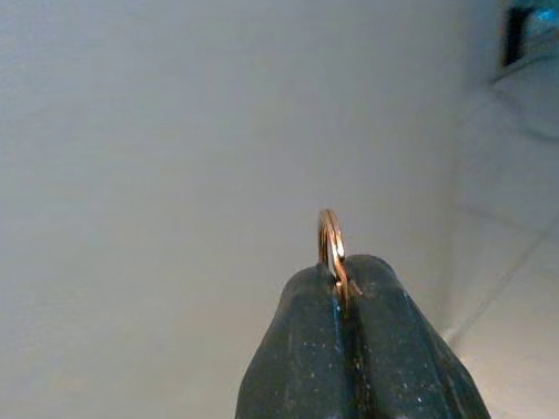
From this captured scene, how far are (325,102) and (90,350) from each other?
278mm

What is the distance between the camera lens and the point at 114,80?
0.275 m

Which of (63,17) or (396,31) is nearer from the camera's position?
(63,17)

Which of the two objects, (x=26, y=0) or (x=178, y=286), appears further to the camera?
(x=178, y=286)

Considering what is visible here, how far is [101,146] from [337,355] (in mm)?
256

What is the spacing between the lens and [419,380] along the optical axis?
2.26 inches

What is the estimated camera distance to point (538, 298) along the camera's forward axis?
0.903 metres

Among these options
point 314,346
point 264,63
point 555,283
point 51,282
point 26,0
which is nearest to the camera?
point 314,346

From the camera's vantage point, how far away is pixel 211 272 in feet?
1.233

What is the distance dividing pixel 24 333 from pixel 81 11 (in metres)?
0.199

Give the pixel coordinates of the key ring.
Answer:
(332, 247)

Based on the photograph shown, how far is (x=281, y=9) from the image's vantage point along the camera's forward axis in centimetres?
33.8

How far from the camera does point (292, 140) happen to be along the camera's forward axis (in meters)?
0.390

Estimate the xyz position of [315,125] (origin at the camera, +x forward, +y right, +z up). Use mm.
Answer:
(404, 33, 75)

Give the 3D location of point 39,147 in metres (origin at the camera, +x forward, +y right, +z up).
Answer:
(0.260, -0.136, 0.034)

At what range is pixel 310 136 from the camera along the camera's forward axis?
0.403m

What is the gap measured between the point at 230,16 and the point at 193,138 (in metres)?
0.087

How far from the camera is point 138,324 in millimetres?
344
